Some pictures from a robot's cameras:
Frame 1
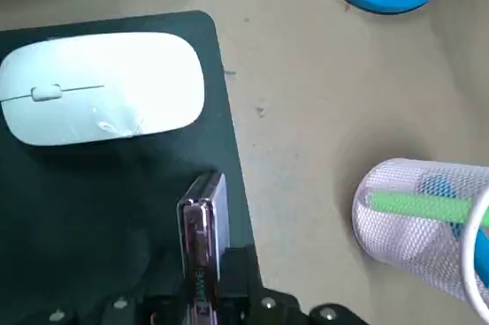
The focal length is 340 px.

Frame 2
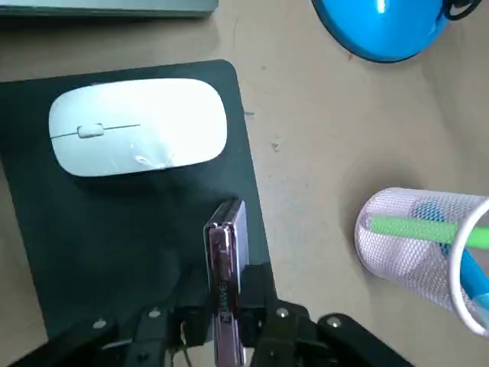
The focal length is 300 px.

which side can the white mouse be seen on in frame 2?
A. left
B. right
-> A
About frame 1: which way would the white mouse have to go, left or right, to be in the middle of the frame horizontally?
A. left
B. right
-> B
